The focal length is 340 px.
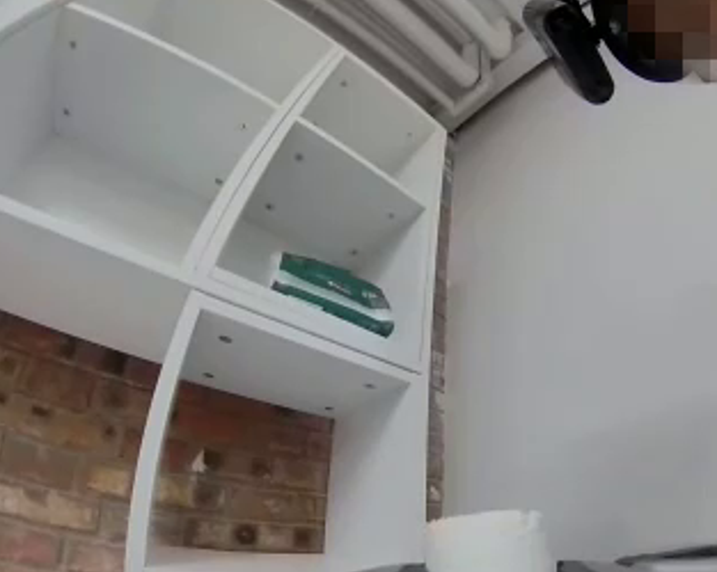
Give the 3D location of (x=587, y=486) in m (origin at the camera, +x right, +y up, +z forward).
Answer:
(0.378, -0.337, 0.431)

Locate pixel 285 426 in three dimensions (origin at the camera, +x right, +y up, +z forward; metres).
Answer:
(-0.150, -0.255, 0.645)

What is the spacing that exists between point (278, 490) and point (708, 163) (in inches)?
43.58

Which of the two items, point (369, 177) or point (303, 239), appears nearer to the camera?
point (369, 177)

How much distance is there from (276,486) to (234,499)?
77 mm

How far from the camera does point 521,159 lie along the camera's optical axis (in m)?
1.114

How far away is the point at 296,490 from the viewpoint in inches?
23.18

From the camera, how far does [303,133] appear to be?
23.05 inches

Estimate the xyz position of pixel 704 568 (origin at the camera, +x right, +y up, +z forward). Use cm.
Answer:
(12.0, -10.0, 5.4)

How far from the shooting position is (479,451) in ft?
2.231

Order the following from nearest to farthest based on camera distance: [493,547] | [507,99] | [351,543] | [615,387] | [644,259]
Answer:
[493,547] < [351,543] < [615,387] < [644,259] < [507,99]

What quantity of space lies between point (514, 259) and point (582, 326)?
326 millimetres

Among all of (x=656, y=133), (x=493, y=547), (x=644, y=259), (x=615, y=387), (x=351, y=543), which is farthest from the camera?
(x=656, y=133)

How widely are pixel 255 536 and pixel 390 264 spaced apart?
53.9cm

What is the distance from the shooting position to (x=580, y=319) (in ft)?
2.032

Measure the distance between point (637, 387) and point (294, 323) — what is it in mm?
554

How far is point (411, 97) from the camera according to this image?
1.536 m

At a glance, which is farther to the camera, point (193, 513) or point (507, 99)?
point (507, 99)

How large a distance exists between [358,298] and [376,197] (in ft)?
0.812

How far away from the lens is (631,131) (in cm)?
75.0

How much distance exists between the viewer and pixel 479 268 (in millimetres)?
1002

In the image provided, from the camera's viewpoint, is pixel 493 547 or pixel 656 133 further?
pixel 656 133

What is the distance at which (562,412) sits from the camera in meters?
0.549
